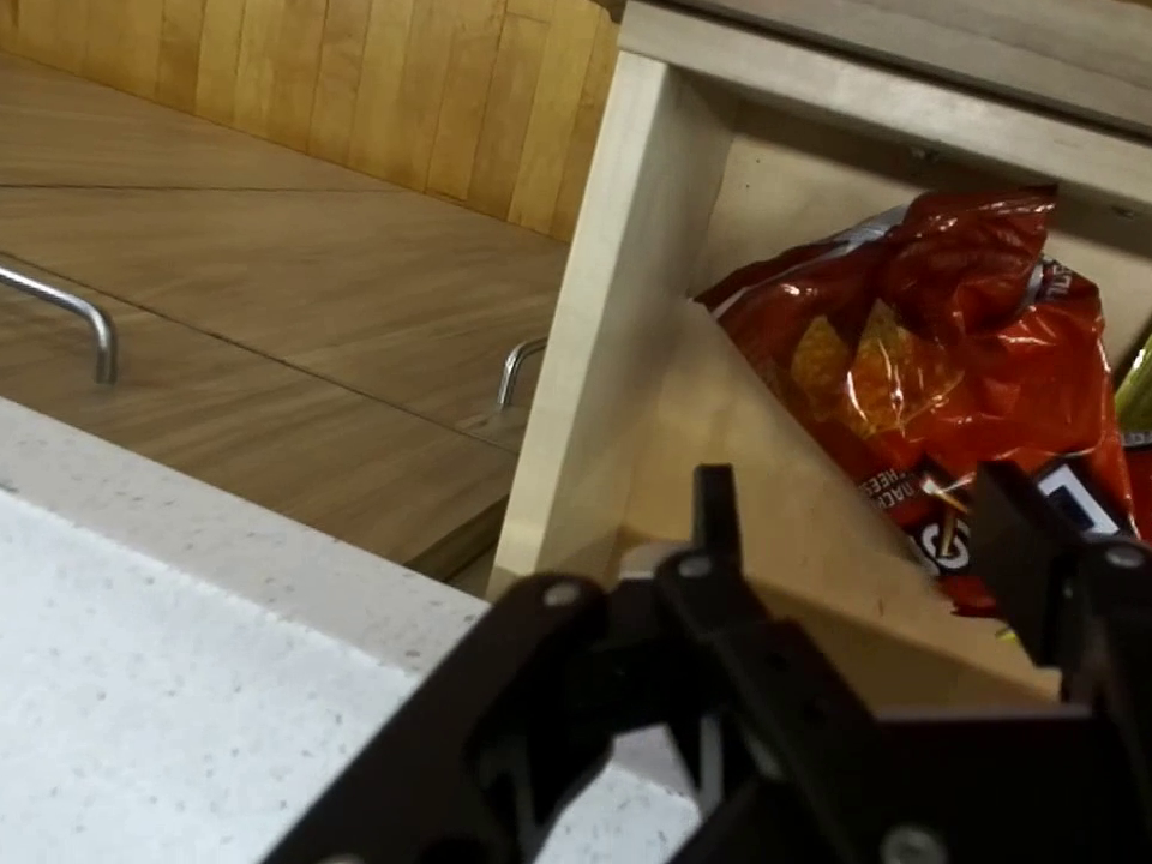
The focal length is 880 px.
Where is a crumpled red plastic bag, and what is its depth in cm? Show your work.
Location: (954, 361)
Edges: (829, 456), (1097, 292)
Apparent size = √((1097 - 829)² + (456 - 292)²) = 314 px
Actual size ≈ 8.3 cm
Depth = focal length × actual size / apparent size = 880 × 8.3 / 314 = 23.3 cm
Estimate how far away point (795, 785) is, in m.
0.078
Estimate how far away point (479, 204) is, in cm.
100.5
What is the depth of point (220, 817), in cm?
21.3
